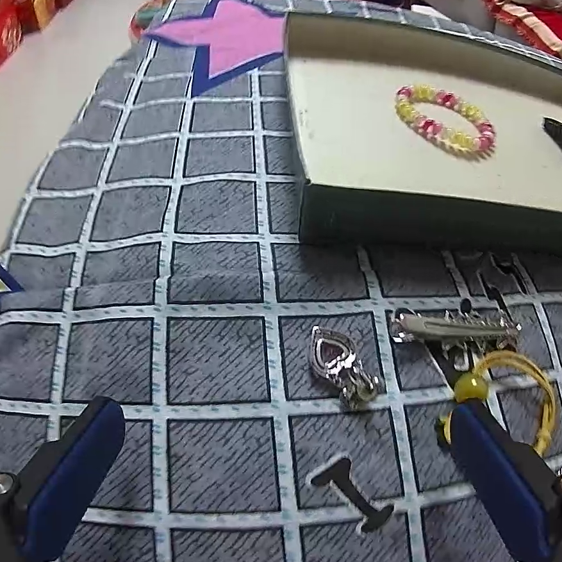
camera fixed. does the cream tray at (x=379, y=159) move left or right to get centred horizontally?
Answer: left
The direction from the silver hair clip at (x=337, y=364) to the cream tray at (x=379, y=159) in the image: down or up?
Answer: up
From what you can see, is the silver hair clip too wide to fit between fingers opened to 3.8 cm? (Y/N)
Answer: N
